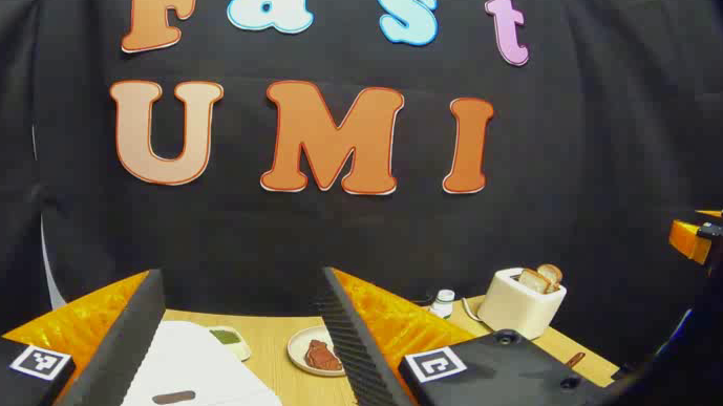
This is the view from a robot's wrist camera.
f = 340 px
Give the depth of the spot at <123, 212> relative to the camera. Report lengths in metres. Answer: 0.728 metres.
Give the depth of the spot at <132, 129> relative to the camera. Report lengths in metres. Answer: 0.665 metres.
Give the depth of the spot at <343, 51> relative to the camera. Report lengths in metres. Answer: 0.765 metres.
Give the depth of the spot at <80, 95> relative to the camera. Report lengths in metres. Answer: 0.597 metres.
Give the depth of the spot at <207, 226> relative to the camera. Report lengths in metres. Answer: 0.779 metres.
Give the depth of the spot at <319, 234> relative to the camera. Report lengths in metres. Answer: 0.848 metres.
